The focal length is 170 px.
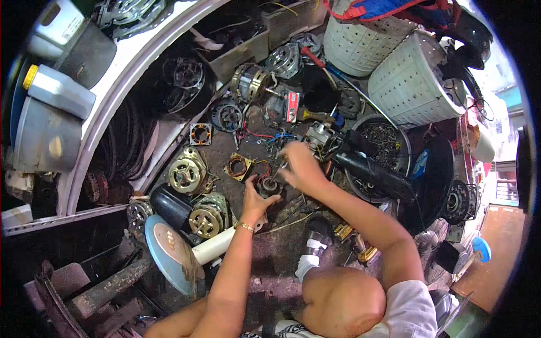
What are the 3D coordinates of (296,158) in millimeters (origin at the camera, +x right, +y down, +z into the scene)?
(71, -23, 377)

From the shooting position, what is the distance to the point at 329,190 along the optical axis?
0.36 metres

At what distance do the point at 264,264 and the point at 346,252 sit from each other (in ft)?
1.07

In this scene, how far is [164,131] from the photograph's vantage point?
1.760 feet

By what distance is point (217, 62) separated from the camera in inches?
16.41

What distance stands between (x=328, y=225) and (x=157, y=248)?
540 mm

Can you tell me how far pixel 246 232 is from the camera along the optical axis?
41.0cm

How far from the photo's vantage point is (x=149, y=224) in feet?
1.26

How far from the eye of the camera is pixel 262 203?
473 millimetres

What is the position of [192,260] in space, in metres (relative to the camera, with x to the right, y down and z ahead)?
(-0.217, 0.279, 0.447)

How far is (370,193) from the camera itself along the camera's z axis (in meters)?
0.52

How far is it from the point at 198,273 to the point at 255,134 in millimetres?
502

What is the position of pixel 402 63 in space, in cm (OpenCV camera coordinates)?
(39.3, -30.2, 30.2)

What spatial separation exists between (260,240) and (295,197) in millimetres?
206

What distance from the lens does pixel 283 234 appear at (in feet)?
1.96

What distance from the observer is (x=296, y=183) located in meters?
0.38

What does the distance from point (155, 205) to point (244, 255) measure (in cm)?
37.1
